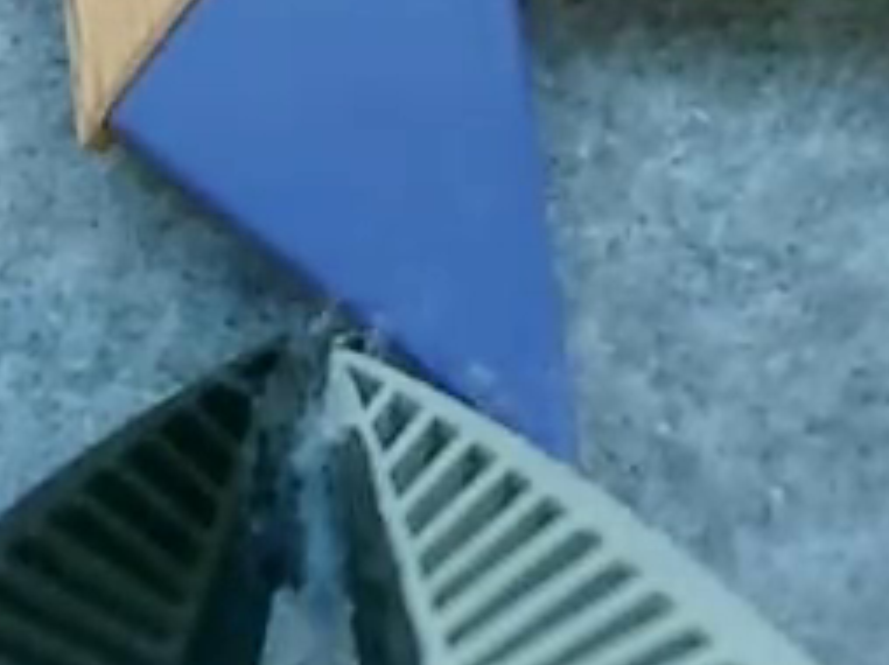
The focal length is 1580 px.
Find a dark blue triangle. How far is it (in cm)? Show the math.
Pixel: (341, 92)
Opposite edges: (113, 117), (522, 60)
Size in the image = sqrt((522 - 113)^2 + (117 - 60)^2) = 413 px
Physical size: about 3.3 cm
Depth = focal length * physical size / size in the image = 1580 * 3.3 / 413 = 12.6 cm
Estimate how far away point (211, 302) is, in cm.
13.5
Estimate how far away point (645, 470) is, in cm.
13.1
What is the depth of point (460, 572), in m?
0.099
